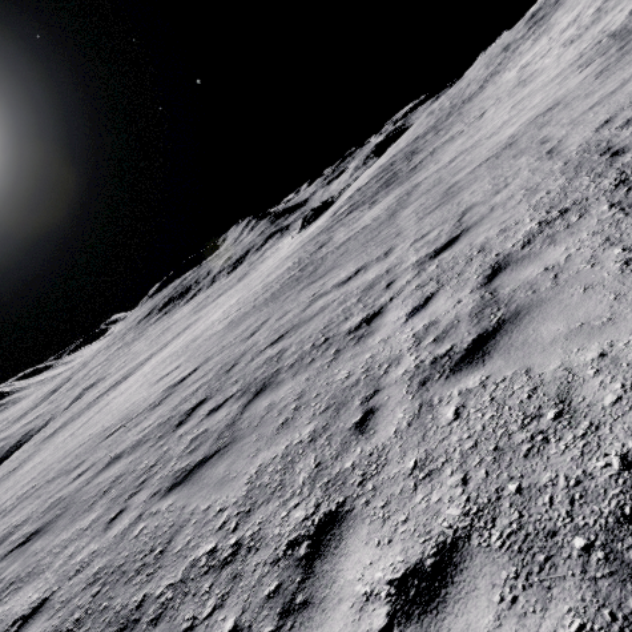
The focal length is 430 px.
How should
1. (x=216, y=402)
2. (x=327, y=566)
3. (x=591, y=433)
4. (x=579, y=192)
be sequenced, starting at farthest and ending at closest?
(x=216, y=402) > (x=579, y=192) > (x=327, y=566) > (x=591, y=433)

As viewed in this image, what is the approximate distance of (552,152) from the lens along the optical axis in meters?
8.93

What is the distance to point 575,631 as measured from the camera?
201 cm

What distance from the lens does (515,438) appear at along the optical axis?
3.10 metres

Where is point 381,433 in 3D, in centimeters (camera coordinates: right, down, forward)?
(61, 108, 418)

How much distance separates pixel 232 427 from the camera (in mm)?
6592

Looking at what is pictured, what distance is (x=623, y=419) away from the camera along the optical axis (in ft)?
8.87

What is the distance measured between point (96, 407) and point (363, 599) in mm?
48619

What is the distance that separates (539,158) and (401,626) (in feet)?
31.0

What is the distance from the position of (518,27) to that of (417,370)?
75.8m

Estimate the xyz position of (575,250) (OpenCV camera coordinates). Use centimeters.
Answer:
(288, -75, 481)

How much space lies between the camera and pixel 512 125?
15524 millimetres

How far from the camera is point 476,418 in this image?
11.5 ft

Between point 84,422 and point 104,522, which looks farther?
point 84,422

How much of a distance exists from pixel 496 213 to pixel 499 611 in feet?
22.6

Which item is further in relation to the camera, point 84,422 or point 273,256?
point 273,256

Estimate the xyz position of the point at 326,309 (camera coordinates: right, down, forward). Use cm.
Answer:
(22, -19, 942)

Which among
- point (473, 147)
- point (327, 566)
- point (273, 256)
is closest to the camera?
point (327, 566)

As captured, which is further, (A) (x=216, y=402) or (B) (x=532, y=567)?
(A) (x=216, y=402)

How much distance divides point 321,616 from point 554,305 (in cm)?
328

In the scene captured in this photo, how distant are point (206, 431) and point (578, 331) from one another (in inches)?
218

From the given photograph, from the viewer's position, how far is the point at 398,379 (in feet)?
15.9

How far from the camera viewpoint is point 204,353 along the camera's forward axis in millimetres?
13985
